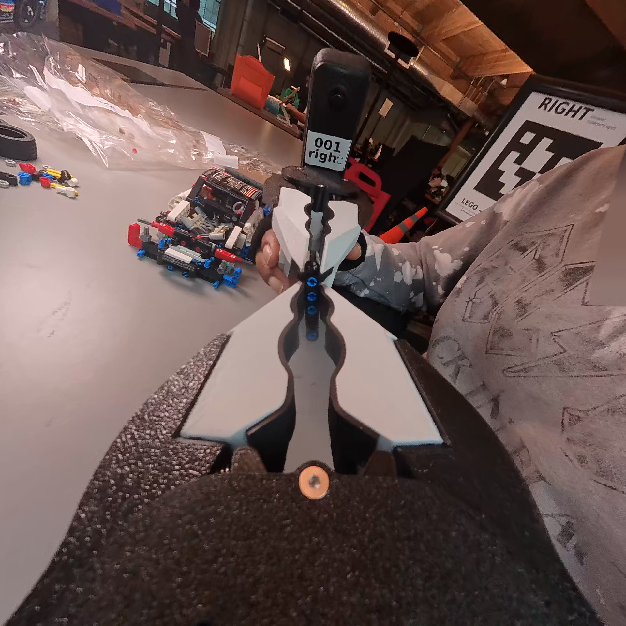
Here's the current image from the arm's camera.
> how far away is point (x=132, y=288) from the camera in this shot
I need it in cm. Just the number.
24.1
> Between point (x=470, y=442) and point (x=90, y=390), which is further from where the shot was taken?
point (x=90, y=390)
> For this image, determine the depth of point (x=53, y=444). I need it in cm. Just the number.
14.1
> How far from the camera would you say point (x=516, y=7) is? I need it in cm. Just the number.
296.6
